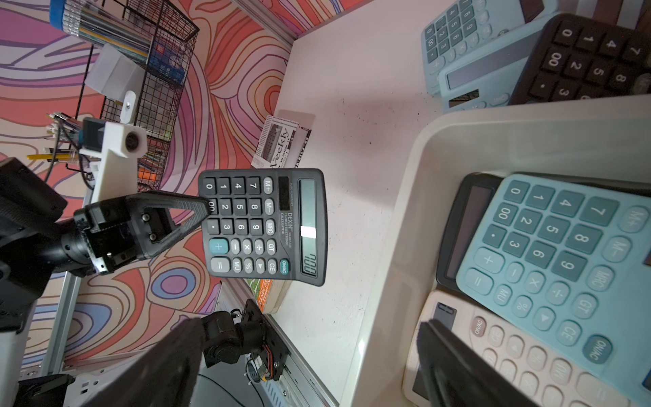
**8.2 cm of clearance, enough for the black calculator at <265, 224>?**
nope

